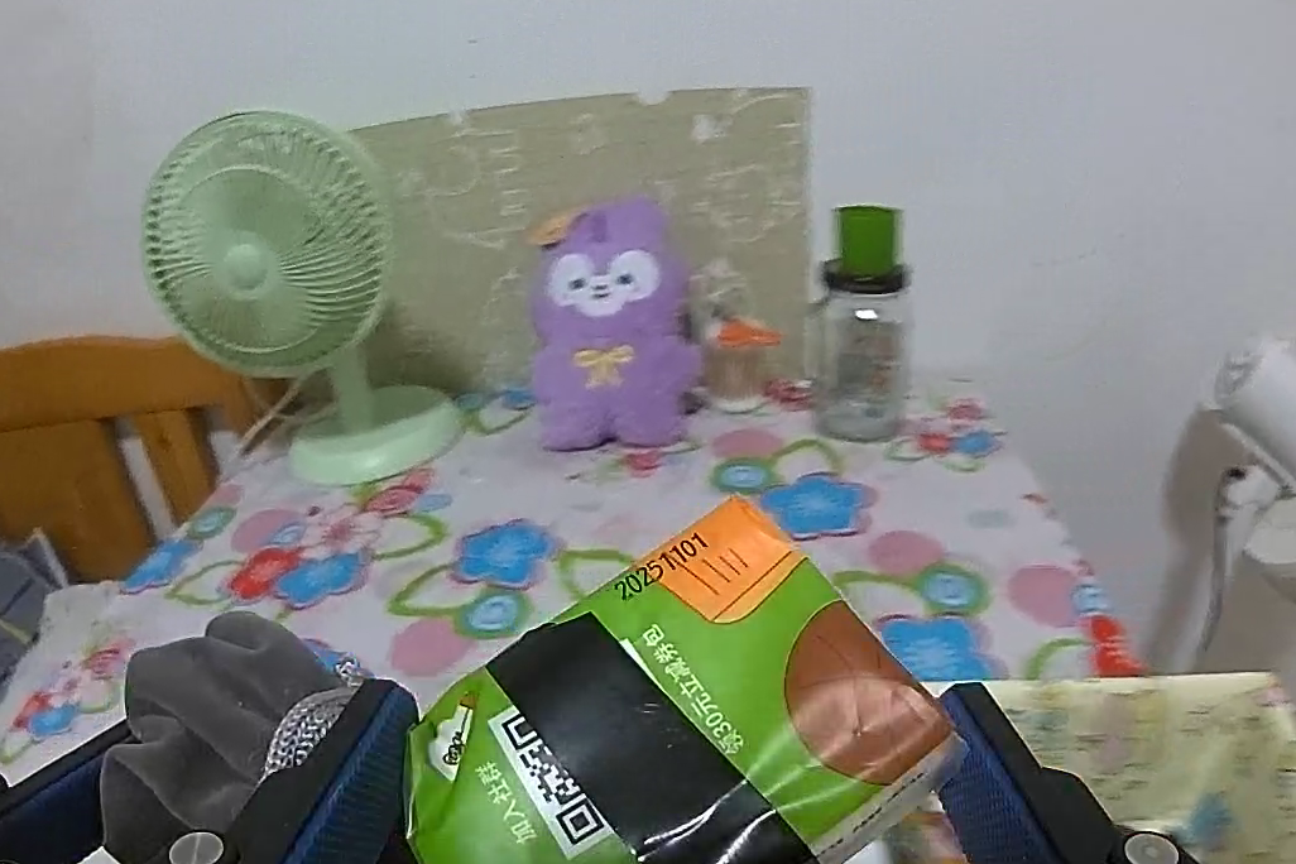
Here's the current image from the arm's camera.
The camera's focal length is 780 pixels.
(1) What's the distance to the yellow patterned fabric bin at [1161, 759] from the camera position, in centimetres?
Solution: 25.1 centimetres
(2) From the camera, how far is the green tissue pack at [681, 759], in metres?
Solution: 0.097 metres
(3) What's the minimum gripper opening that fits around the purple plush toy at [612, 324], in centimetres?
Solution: 12.9 centimetres
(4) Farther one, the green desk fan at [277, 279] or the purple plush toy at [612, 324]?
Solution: the purple plush toy
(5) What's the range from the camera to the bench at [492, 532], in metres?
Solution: 0.547 metres
